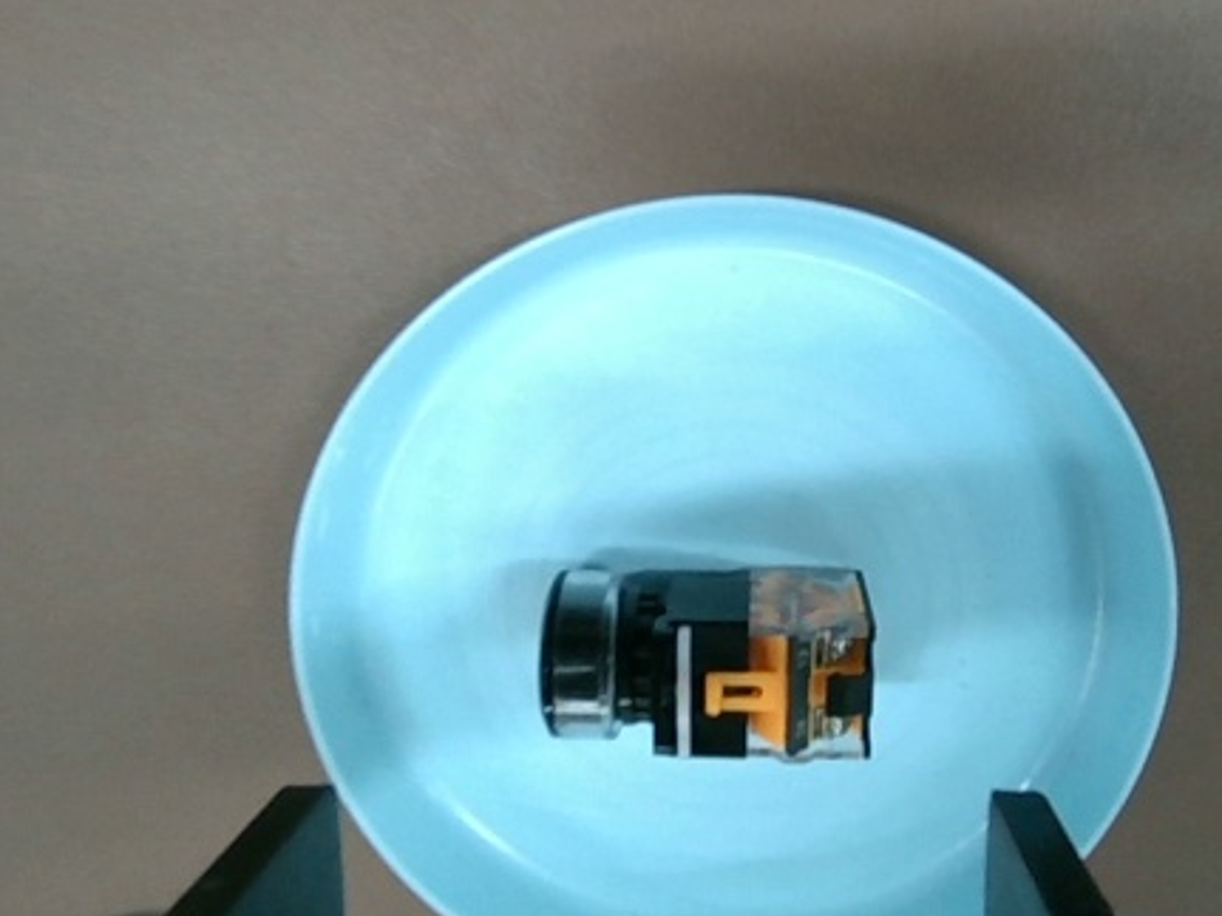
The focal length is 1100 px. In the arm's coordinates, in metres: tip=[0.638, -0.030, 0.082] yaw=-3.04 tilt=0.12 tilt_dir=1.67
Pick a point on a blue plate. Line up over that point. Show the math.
Blue plate: at (701, 378)
Where the gripper would land: (678, 704)
Gap right in the image ≈ 0.005 m
Gap up in the image ≈ 0.059 m
Image right, in the arm's axes = (cos(yaw), sin(yaw)) = (cos(-3.04), sin(-3.04)) = (-0.995, -0.101)
Image up, in the arm's axes = (-sin(yaw), cos(yaw)) = (0.101, -0.995)
Move = gap right × image right + gap up × image up = 0.005 × (-0.995, -0.101) + 0.059 × (0.101, -0.995) = (0.001, -0.059) m
Goal = tip + move = (0.638, -0.030) + (0.001, -0.059) = (0.639, -0.089) m
Length of the move = √(0.001² + (-0.059)²) = 0.059 m
Lined up already (within 0.02 m)? 0.059 ≥ 0.02, so no
